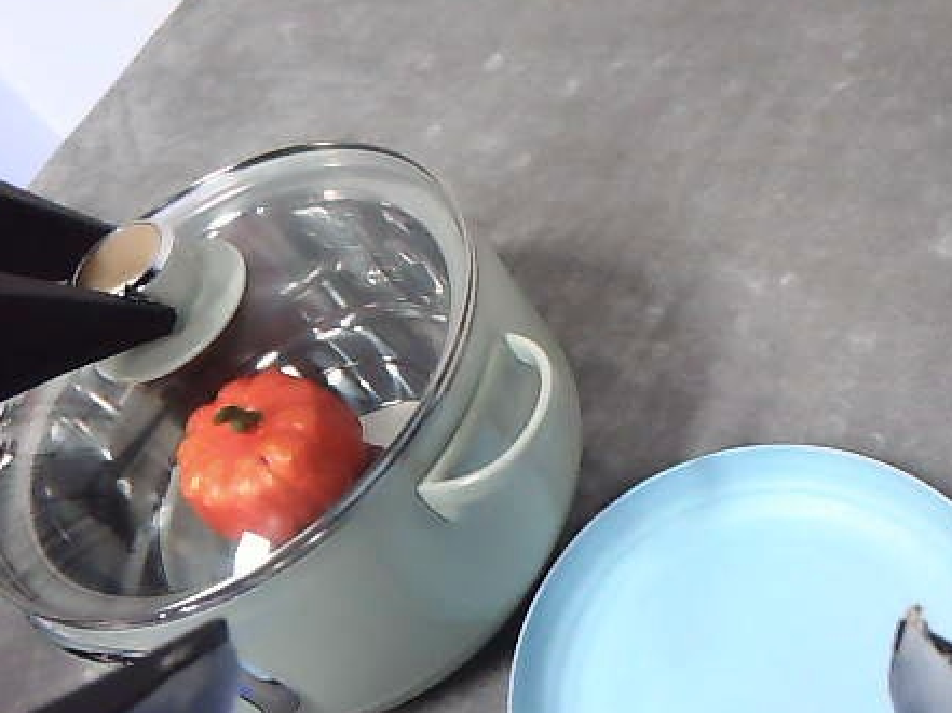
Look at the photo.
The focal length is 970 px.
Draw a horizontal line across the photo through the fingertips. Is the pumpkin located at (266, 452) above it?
Yes.

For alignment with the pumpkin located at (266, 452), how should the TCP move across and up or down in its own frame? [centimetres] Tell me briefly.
Move 12.3 cm left and 7.1 cm down.

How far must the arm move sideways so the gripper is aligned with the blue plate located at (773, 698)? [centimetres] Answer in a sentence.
Relative to the jaws, the side-to-side position of the blue plate located at (773, 698) is 8.1 cm right.

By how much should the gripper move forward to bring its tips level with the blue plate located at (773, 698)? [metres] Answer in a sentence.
Moving straight along its axis, the tool tip reaches the level of the blue plate located at (773, 698) after 0.200 m.

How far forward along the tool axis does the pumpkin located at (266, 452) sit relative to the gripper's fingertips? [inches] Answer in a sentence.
The axial distance from the jaws to the pumpkin located at (266, 452) is 10.3 in.

